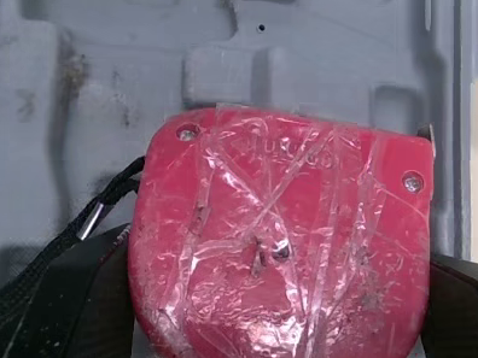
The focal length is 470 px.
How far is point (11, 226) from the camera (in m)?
0.10
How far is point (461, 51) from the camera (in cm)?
12.2
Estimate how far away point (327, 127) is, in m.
0.10
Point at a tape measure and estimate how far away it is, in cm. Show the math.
Location: (277, 266)
Endpoints: (130, 236), (427, 287)
Apparent span = sqrt((427 - 130)**2 + (287 - 236)**2) = 301 px
Physical span ~ 5.6 cm
Distance = focal length * physical span / apparent span = 470 * 5.6 / 301 = 8.7 cm
